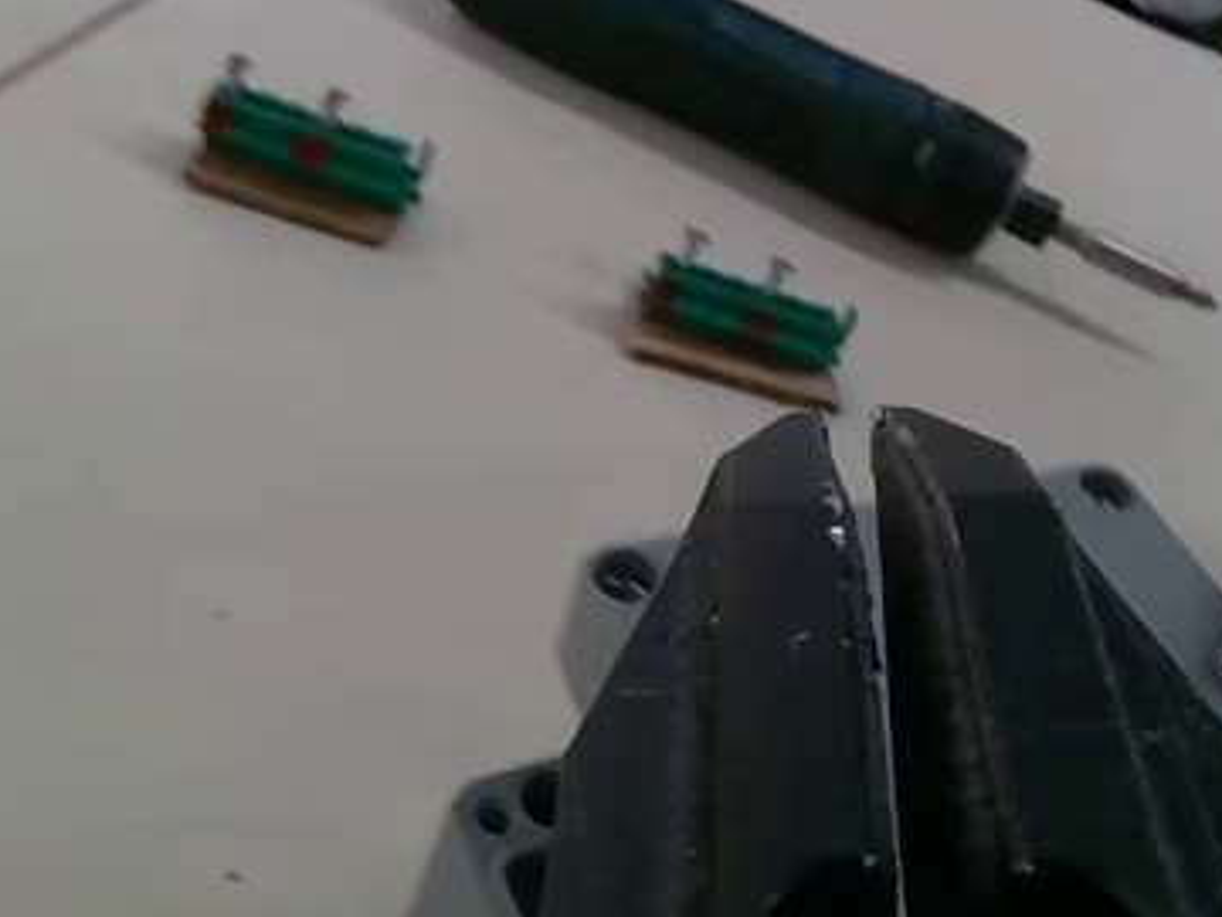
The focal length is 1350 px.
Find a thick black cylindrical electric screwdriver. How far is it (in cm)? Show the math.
Location: (592, 8)
Edges: (803, 184), (861, 61)
Size in pixels = √((861 - 803)² + (184 - 61)²) = 136 px
Physical size ≈ 3.7 cm
Depth = focal length × physical size / size in pixels = 1350 × 3.7 / 136 = 36.7 cm
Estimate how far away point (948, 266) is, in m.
0.373
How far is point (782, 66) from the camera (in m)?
0.361
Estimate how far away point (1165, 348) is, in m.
0.387
